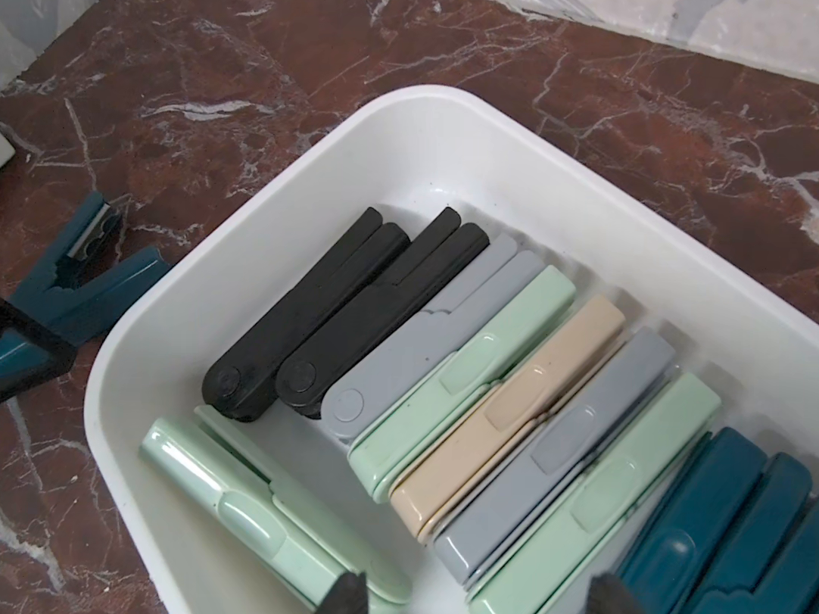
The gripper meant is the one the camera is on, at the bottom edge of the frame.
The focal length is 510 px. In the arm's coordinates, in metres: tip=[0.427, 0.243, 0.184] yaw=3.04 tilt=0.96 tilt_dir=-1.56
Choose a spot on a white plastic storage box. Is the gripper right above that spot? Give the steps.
White plastic storage box: pixel (445, 115)
Where the gripper would land: (525, 596)
Error right in the picture ≈ -0.035 m
Error up in the picture ≈ 0.233 m
Picture right, in the arm's axes = (cos(yaw), sin(yaw)) = (cos(3.04), sin(3.04)) = (-0.995, 0.101)
Picture up, in the arm's axes = (-sin(yaw), cos(yaw)) = (-0.101, -0.995)
Move = error right × picture right + error up × picture up = -0.035 × (-0.995, 0.101) + 0.233 × (-0.101, -0.995) = (0.011, -0.235) m
New position = tip + move = (0.427, 0.243) + (0.011, -0.235) = (0.438, 0.008) m
Distance to move = √(0.011² + (-0.235)²) = 0.235 m
Lined up (within 0.02 m)? 0.235 ≥ 0.02, so no
